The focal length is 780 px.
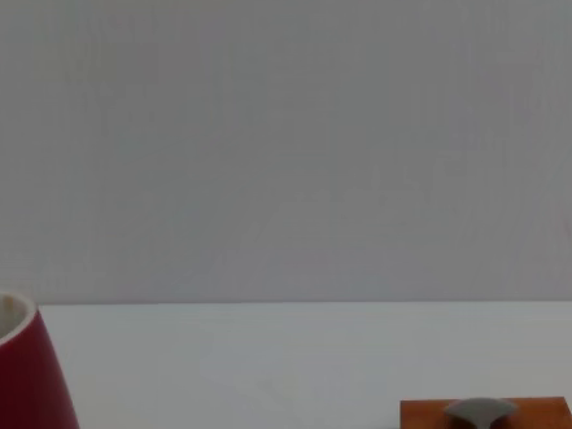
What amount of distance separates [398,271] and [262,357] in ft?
0.323

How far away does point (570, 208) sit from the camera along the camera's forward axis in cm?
41.6

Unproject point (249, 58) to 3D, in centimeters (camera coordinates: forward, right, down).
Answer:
(42.5, -2.0, -8.5)

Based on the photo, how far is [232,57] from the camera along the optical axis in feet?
1.399

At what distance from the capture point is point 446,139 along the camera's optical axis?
418mm

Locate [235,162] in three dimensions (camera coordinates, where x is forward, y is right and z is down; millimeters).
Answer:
(445, -29, -30)

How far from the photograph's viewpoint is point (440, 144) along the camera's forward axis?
0.419m

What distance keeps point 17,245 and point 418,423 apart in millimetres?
302

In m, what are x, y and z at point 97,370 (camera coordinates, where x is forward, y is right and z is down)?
(0.397, -0.094, 0.078)

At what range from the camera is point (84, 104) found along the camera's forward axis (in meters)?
0.452

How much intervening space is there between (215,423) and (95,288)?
18.5 cm

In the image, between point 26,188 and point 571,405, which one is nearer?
point 571,405

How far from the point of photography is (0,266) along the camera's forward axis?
0.501 metres

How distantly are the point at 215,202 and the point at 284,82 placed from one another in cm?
8.2

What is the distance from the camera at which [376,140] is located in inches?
16.75

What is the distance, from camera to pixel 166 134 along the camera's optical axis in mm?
448

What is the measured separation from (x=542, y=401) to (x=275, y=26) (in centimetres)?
23.2

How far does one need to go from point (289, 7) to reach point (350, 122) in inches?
2.73

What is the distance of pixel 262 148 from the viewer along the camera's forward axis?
44.0 centimetres

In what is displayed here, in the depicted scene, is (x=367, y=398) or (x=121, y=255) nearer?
(x=367, y=398)

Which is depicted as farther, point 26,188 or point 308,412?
point 26,188
